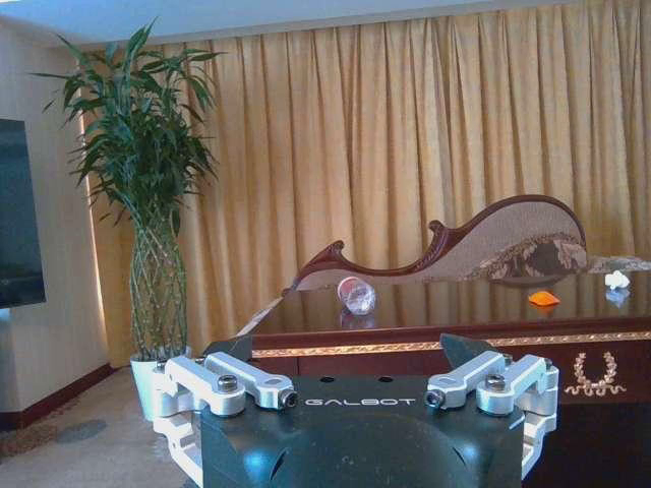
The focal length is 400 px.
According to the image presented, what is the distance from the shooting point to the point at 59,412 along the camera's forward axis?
236.7cm

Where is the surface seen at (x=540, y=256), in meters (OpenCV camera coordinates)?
(1.048, 0.035, 1.963)

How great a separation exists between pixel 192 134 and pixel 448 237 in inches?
74.81

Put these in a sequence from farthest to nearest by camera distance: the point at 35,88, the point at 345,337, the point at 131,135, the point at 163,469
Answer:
the point at 35,88, the point at 131,135, the point at 163,469, the point at 345,337

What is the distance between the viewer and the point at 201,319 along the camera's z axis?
2892mm

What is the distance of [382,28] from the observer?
2.75m

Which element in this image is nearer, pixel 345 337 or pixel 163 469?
pixel 345 337

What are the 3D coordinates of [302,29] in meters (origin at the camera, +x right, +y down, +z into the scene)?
(-0.174, -1.524, 2.758)

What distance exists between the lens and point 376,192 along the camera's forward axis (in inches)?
110.34

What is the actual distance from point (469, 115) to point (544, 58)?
63.4cm

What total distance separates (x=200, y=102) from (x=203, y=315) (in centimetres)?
145.7

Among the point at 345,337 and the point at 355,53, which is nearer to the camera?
the point at 345,337

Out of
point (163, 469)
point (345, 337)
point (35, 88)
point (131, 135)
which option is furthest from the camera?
point (35, 88)

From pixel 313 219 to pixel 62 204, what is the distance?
1.68 meters

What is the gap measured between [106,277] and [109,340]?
1.545 ft

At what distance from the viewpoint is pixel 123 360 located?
2982mm

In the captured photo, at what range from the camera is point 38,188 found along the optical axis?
2.44 m

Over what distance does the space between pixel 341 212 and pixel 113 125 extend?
1.47 meters

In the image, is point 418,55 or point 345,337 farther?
point 418,55

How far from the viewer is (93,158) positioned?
2.05 m

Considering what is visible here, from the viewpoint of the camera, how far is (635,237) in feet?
8.84

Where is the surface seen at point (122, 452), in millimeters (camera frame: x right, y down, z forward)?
(-969, 961, 1874)

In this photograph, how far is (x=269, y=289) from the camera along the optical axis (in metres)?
2.90
